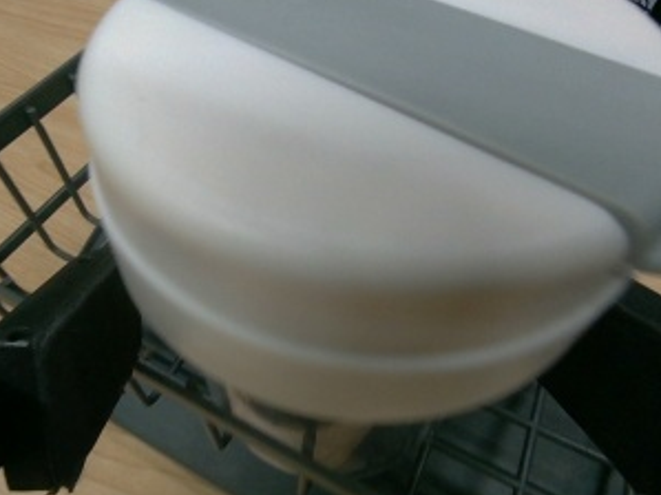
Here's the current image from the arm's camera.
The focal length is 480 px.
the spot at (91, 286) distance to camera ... 0.070 m
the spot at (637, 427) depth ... 0.073 m
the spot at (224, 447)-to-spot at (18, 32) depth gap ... 0.171 m
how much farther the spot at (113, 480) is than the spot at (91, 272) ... 0.097 m
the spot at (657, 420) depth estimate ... 0.070 m
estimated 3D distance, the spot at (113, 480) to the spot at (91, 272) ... 0.135 m
